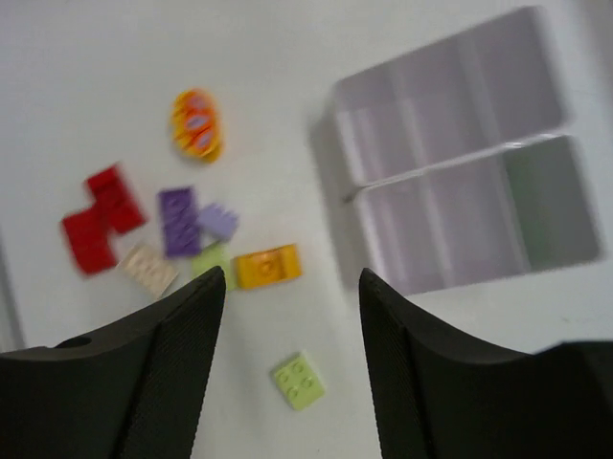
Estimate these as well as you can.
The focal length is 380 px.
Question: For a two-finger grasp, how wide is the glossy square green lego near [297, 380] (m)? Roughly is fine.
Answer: I'd put it at 0.03 metres.

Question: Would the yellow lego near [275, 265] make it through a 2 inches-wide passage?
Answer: yes

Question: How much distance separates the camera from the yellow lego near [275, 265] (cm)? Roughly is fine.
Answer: Roughly 35 centimetres from the viewpoint.

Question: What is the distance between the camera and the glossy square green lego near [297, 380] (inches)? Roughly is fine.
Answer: It's roughly 14 inches from the lens.

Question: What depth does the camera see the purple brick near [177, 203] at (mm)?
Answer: Its depth is about 345 millimetres.

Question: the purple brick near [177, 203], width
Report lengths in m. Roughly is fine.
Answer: My estimate is 0.03 metres.

